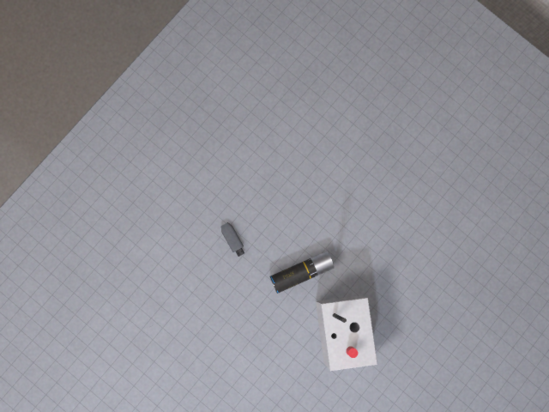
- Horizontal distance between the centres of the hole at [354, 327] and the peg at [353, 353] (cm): 2.4
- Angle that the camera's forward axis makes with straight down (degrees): 7
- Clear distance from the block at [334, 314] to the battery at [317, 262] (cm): 2.6
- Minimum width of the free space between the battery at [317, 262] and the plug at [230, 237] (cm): 3.8
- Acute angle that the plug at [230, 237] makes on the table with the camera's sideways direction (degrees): 61
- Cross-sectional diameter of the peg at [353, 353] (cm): 1.0
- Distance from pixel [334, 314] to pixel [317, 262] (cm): 6.9
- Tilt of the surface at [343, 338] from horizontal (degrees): 0
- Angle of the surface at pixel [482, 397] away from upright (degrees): 90
